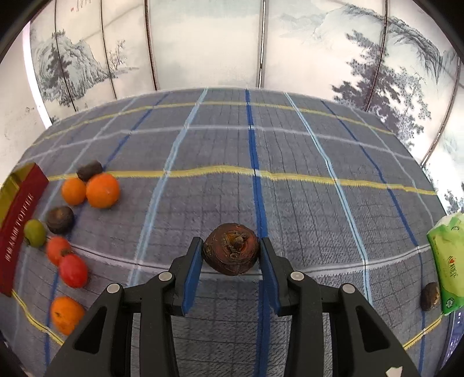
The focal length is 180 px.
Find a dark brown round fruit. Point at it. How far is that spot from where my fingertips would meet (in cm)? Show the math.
Where the fingertips would meet: pixel (231, 246), depth ≈ 12.9 cm
Dark brown round fruit: pixel (231, 248), depth ≈ 10.4 cm
Ahead = object depth − fingertip depth = 10.4 − 12.9 = -2.5 cm
Right of the fingertips ≈ 0.0 cm
Down from the fingertips ≈ -0.5 cm
Distance = √(ahead² + right² + down²) = √((-2.5)² + 0.0² + (-0.5)²) = 2.5 cm
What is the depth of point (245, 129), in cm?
25.7
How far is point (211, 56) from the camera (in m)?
0.578
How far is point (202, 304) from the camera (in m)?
0.111
